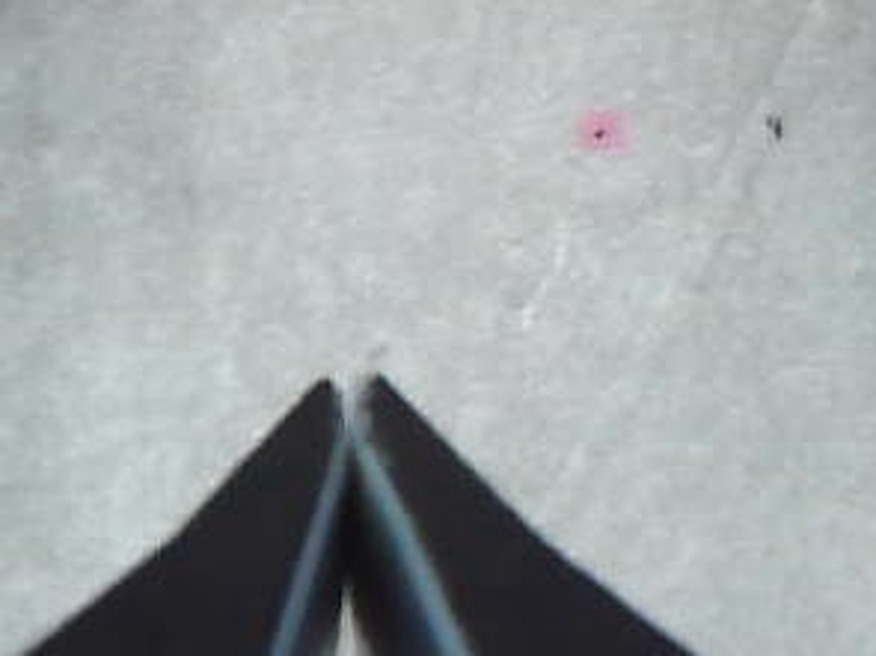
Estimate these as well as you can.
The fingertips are 17 centimeters off the table.
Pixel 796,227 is 0 centimeters above the table.
